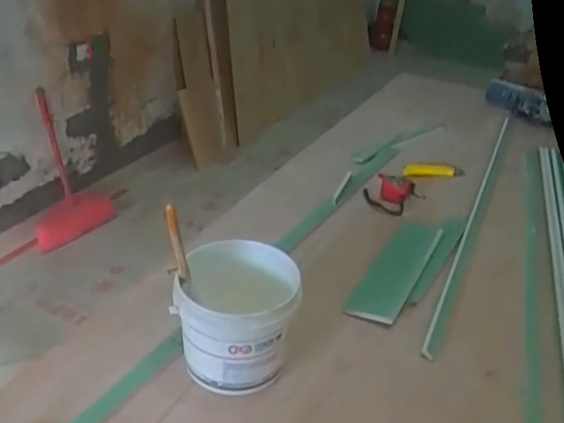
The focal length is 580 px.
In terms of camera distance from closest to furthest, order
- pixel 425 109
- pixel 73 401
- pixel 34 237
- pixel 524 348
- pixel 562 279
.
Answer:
pixel 73 401, pixel 524 348, pixel 562 279, pixel 425 109, pixel 34 237

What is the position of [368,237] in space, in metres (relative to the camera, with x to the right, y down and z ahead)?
(0.167, 0.050, 1.122)

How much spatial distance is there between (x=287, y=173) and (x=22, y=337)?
113.5 cm

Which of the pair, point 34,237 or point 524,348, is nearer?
point 524,348

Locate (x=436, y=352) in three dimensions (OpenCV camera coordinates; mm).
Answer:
(224, 204, 845)

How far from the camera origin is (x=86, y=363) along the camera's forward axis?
0.768 m

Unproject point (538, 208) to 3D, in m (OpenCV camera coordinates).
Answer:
(0.539, -0.007, 1.228)

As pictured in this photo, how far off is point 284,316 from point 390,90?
1.310 m

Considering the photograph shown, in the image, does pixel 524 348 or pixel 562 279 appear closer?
pixel 524 348

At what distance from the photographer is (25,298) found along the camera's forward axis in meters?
2.003

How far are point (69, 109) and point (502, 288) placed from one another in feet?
7.084

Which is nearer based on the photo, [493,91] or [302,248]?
[302,248]

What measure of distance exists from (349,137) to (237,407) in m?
0.868

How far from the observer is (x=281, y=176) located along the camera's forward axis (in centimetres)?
123.4

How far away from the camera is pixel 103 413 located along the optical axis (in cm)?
71.2

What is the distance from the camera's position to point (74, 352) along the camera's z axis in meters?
0.784

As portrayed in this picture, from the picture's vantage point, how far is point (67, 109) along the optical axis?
2607mm

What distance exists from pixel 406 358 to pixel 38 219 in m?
1.896

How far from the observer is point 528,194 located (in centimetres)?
127.7

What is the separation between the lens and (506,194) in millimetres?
1259

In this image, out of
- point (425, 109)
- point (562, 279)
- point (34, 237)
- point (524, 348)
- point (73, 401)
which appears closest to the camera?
point (73, 401)

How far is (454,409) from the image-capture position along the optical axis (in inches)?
30.30

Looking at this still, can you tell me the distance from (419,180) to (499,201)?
17.5 cm
